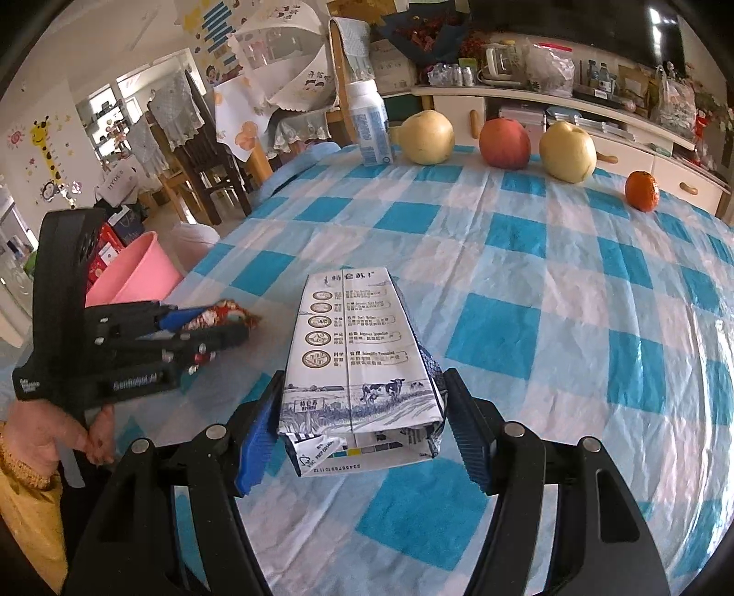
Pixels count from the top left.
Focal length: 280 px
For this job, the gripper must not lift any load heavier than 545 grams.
Q: How far off is the apple located at 505,142 from whoever took this picture?
A: 0.280 metres
Q: Can you tell how far the pink bin located at 133,275 is from the camera?
A: 0.246 metres
Q: Say the depth of the empty white milk carton located at 356,353.
A: 0.108 metres
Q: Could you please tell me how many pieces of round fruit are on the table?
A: Four pieces
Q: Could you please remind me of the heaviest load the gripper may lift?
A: The gripper may lift at most 545 grams.
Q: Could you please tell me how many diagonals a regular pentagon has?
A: Five diagonals
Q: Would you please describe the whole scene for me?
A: A black gripper holds a printed carton over a table with a blue and white checked cloth. Some fruit and a bottle stand towards the far side of the table, and another gripper is held by a hand on the left. A cluttered sideboard and household furniture fill the background.
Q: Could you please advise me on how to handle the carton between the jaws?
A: Hold it gently by its sides and avoid squeezing hard, so that the cardboard doesn't crumple.
